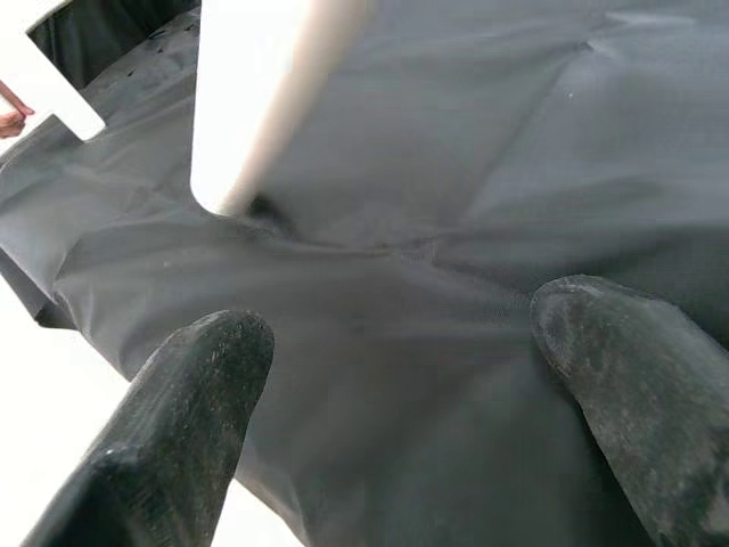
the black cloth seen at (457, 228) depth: 0.140 meters
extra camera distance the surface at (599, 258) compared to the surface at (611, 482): 0.023 meters
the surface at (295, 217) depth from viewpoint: 0.174 meters
